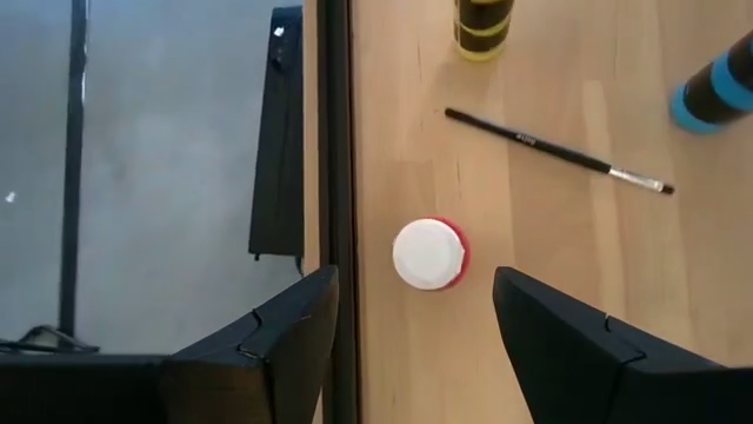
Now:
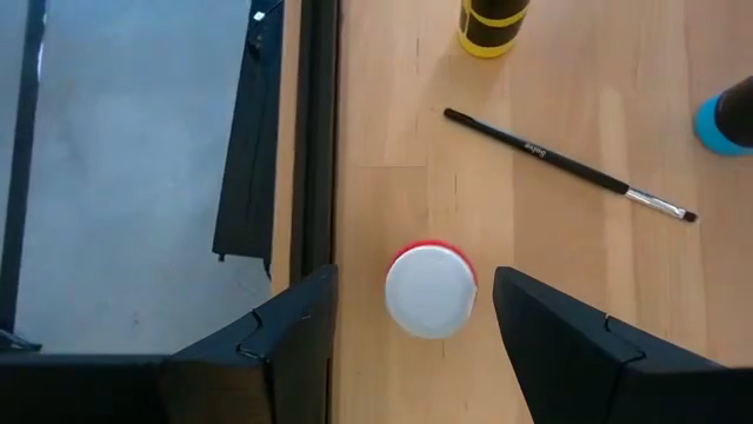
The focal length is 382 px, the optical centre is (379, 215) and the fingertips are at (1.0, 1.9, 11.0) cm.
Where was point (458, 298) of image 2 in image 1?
[447, 255]
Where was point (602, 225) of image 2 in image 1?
[590, 203]
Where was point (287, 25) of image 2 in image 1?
[306, 40]
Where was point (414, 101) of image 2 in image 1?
[419, 104]
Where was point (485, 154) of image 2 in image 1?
[483, 146]
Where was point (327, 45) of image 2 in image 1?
[341, 61]
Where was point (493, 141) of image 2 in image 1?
[489, 134]
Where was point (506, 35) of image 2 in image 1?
[496, 40]
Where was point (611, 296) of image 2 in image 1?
[601, 267]
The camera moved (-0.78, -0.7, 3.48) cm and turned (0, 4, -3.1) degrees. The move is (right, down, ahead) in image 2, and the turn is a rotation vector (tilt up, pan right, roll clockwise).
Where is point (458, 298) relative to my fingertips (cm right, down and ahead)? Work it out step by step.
In image 1: (447, 255)
Lens distortion: small
Without the rotation = (447, 255) rotated by (0, -4, 3.1) degrees = (418, 257)
Disparity in y = 257 - 298 = -41 px
Pixels from centre = 257 - 215 = 42 px
Depth = (focal length · move down - pixels from centre · move ahead) / disparity = (382 · (-0.7) - 42 · 3.48) / (-41) = (-267.4 - 146.16) / (-41) = -413.56 / (-41) = 10.1 cm
Right of the camera = (x - centre x) · depth / focal length = (458 - 379) · 10.1 / 382 = 2.1 cm
Down from the camera = (y - centre y) · depth / focal length = (298 - 215) · 10.1 / 382 = 2.2 cm
Offset = (right, down, depth) - fingertips = (2.1, 2.2, 10.1) - (1.0, 1.9, 11.0) = (1.1, 0.3, -0.9) cm
Would closing now pinch that exact spot? yes
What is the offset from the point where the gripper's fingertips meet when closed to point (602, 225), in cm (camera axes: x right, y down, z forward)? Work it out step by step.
In image 1: (590, 203)
Lens distortion: small
Without the rotation = (590, 203) rotated by (0, -4, 3.1) degrees = (557, 214)
Disparity in x = 557 - 602 = -45 px
Pixels from centre = 557 - 379 = 178 px
Depth = (focal length · move right - pixels from centre · move ahead) / disparity = (382 · (-0.78) - 178 · 3.48) / (-45) = (-297.96 - 619.44) / (-45) = -917.4 / (-45) = 20.4 cm
Right of the camera = (x - centre x) · depth / focal length = (602 - 379) · 20.4 / 382 = 11.9 cm
Down from the camera = (y - centre y) · depth / focal length = (225 - 215) · 20.4 / 382 = 0.5 cm
Offset = (right, down, depth) - fingertips = (11.9, 0.5, 20.4) - (1.0, 1.9, 11.0) = (10.9, -1.4, 9.4) cm
Would closing now pinch that exact spot? no
